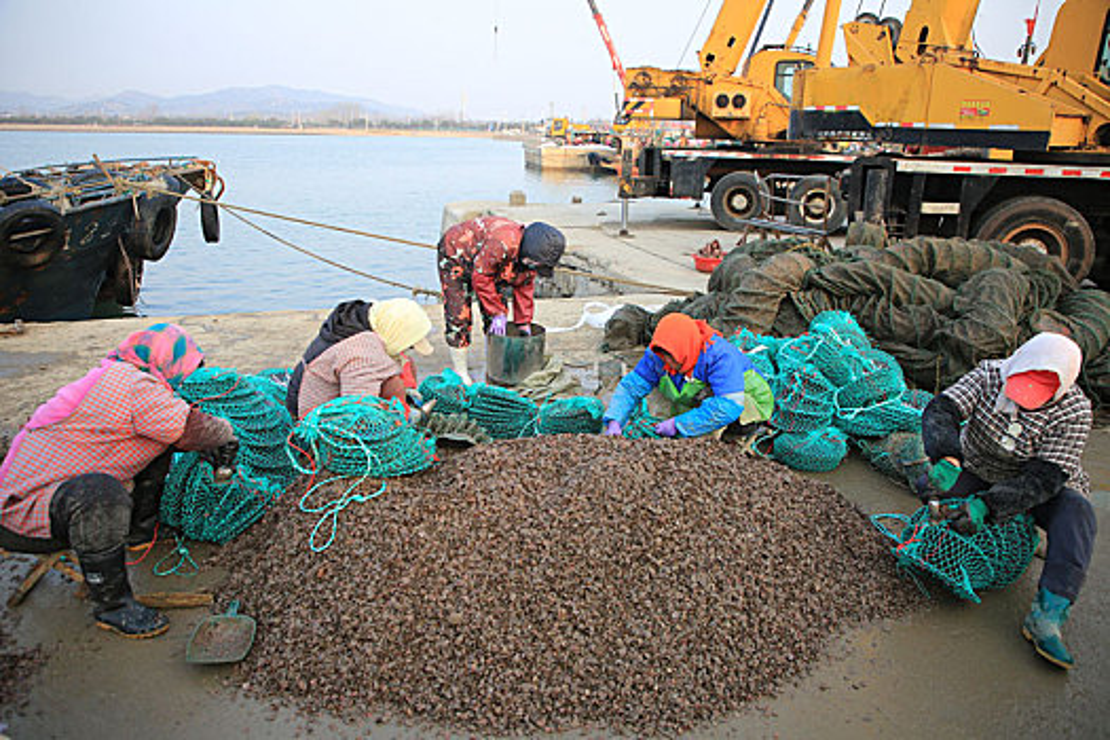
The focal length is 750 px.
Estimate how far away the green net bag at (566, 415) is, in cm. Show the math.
Edges: (537, 415), (603, 414)
Actual size ≈ 36.8 cm
Apparent size = √((603 − 537)² + (415 − 414)²) = 66 px
Depth = focal length × actual size / apparent size = 750 × 36.8 / 66 = 418.2 cm
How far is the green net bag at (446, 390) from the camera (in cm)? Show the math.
Edges: (417, 390), (470, 390)
Actual size ≈ 28.9 cm
Apparent size = 470 − 417 = 53 px
Depth = focal length × actual size / apparent size = 750 × 28.9 / 53 = 409.0 cm
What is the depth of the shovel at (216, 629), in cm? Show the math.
Edges: (191, 634), (256, 634)
Actual size ≈ 22.2 cm
Apparent size = 256 − 191 = 65 px
Depth = focal length × actual size / apparent size = 750 × 22.2 / 65 = 256.2 cm
